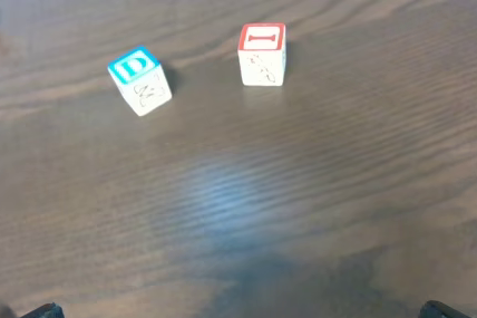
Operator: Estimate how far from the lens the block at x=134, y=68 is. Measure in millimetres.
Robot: 249 millimetres
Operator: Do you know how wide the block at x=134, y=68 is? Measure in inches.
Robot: 1.3 inches
